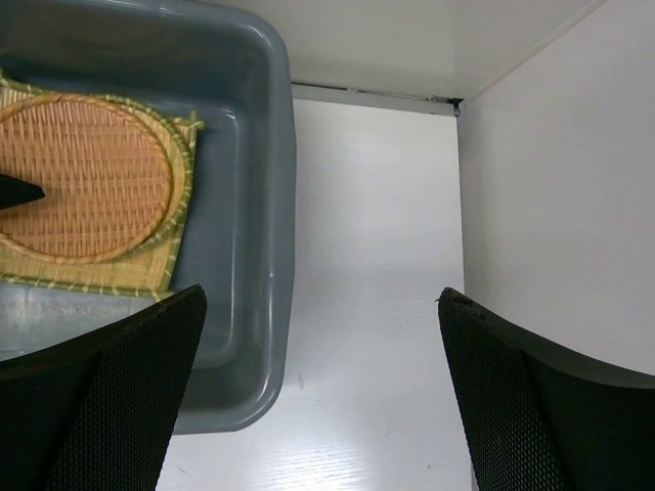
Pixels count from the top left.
Test item: indicate whether the grey bin at (178, 55) is located left or right of the gripper. Answer in JSON.
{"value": "left"}
Along the tool's pointing axis, how far past the tip is the grey bin at (178, 55) in centimeters? Answer in JSON.
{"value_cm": 32.0}
